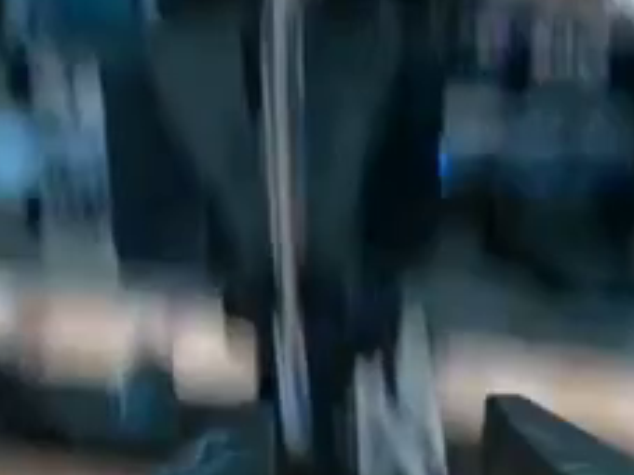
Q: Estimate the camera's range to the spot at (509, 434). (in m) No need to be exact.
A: Maybe 0.09 m.
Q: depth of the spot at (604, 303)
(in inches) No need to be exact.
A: Maybe 90 in.
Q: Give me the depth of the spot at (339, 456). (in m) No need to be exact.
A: 0.50 m or so.
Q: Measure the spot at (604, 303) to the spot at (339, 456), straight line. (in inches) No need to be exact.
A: It's about 75 in.
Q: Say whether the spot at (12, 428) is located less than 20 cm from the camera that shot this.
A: No.
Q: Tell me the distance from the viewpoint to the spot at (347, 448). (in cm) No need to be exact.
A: Close to 50 cm.
